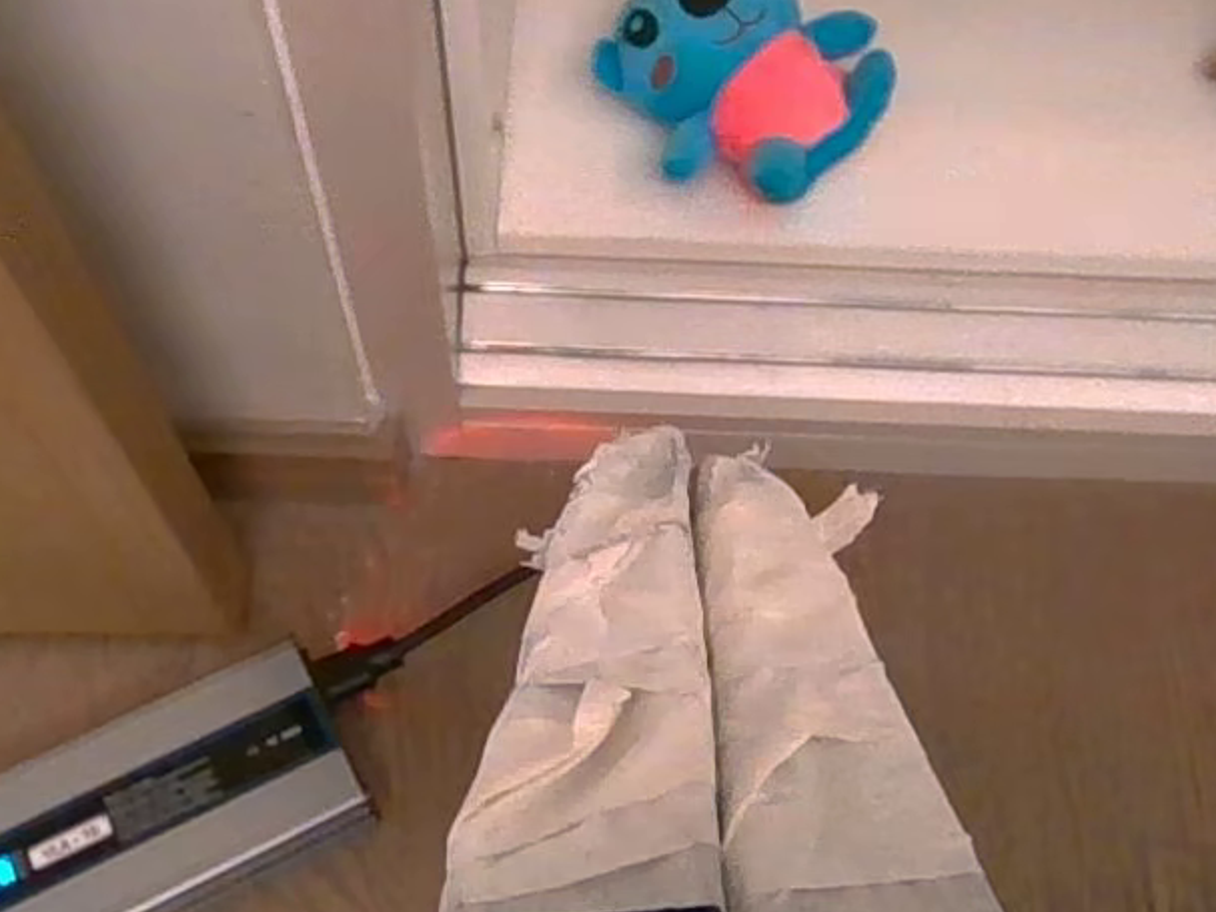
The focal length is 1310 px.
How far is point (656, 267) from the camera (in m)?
0.803
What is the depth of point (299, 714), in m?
0.702
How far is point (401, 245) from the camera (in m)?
0.633
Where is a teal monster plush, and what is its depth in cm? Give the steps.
Location: (716, 59)
Opposite edges: (662, 170), (796, 3)
Size in pixels = sqrt((796 - 662)**2 + (170 - 3)**2) = 214 px
Real size ~ 12.6 cm
Depth = focal length * real size / size in pixels = 1310 * 12.6 / 214 = 77.1 cm
